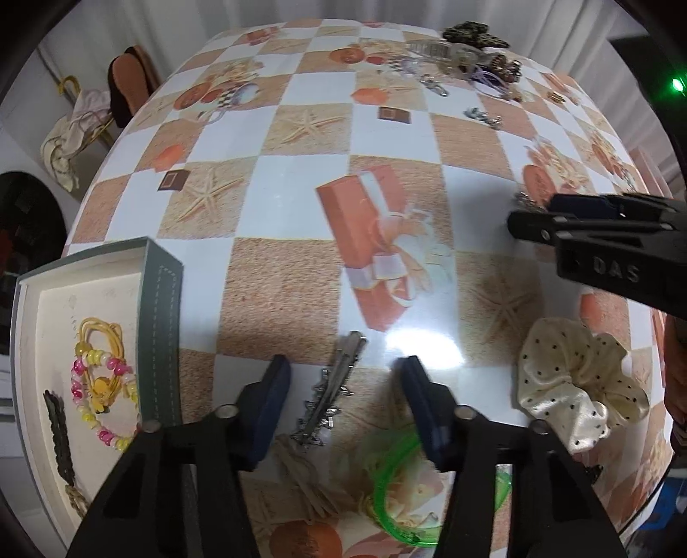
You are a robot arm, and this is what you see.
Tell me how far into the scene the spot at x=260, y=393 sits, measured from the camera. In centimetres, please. 8.7 cm.
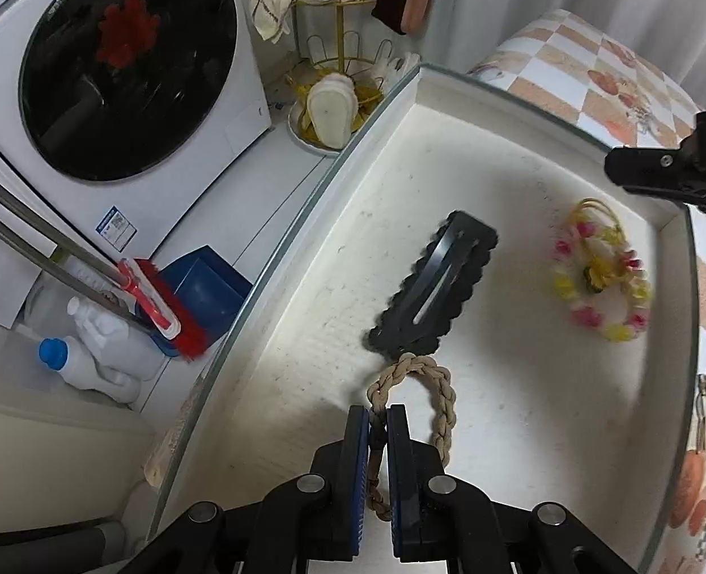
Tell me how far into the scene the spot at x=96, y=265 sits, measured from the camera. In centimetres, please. 46.9 cm.
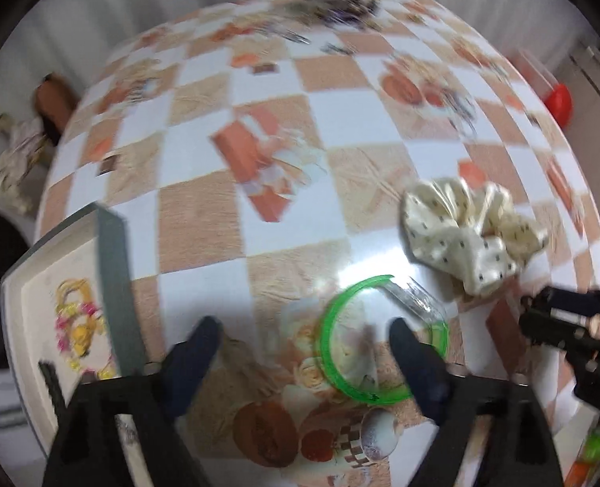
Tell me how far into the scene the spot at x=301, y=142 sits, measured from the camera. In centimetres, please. 17.1 cm.
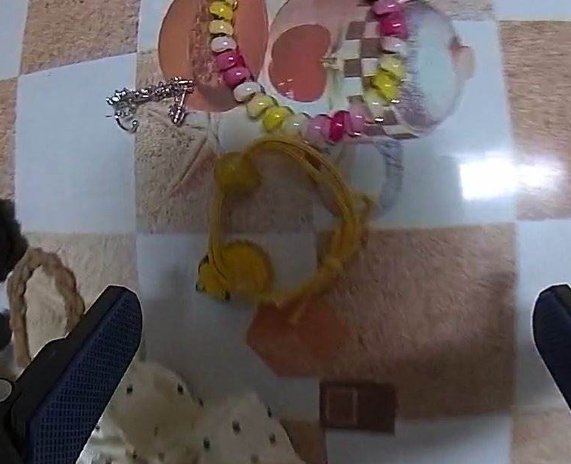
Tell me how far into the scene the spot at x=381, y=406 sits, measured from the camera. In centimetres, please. 15.0 cm.
